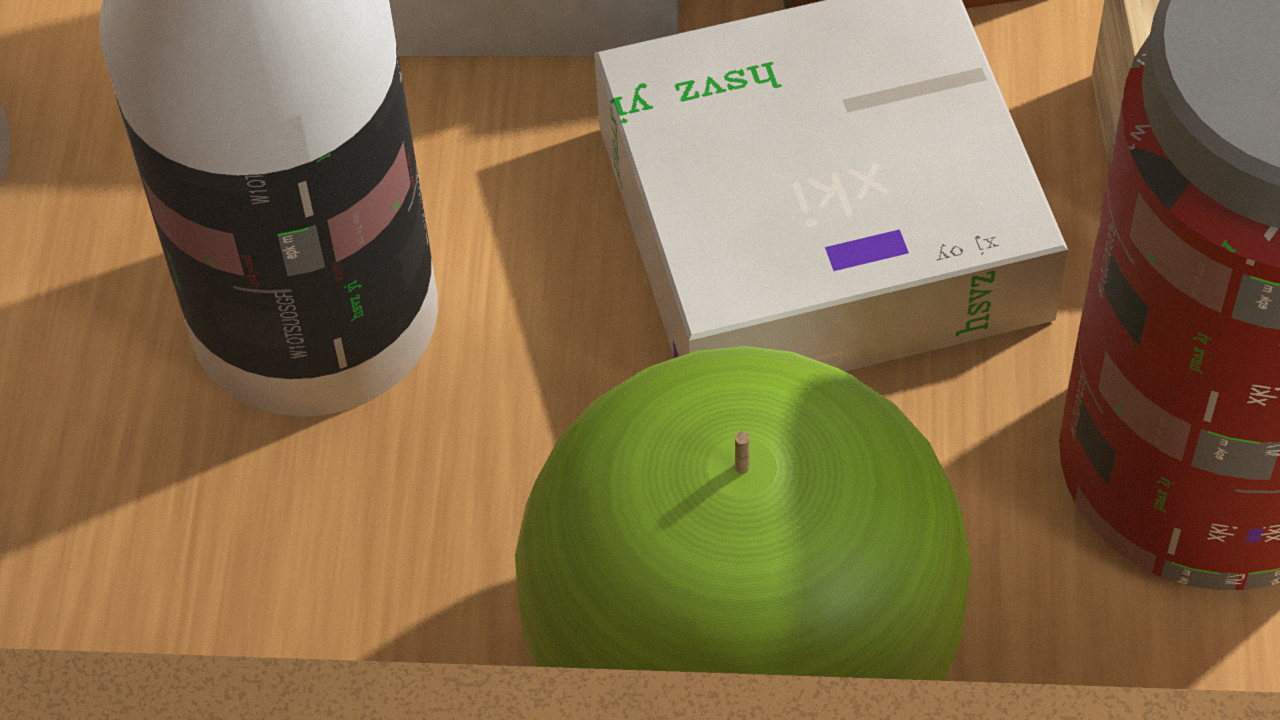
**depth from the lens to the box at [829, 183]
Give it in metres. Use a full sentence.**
The estimated depth of the box at [829, 183] from the camera is 0.580 metres.

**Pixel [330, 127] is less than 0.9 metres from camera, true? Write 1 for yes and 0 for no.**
1

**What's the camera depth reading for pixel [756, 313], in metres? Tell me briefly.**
Pixel [756, 313] has a depth from the camera of 0.564 metres.

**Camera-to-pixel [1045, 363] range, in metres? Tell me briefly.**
Pixel [1045, 363] is at a depth of 0.588 metres.

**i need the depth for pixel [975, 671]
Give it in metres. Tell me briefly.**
Looking through the camera, pixel [975, 671] is about 0.551 metres away.

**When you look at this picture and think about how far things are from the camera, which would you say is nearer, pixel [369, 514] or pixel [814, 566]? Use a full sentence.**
The nearer to the camera, of pixel [369, 514] and pixel [814, 566], is pixel [814, 566].

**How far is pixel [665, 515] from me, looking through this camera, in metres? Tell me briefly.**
The distance from the camera to pixel [665, 515] is 0.485 metres.

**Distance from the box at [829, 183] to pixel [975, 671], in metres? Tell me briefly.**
Straight-line distance, pixel [975, 671] to the box at [829, 183]: 0.106 metres.

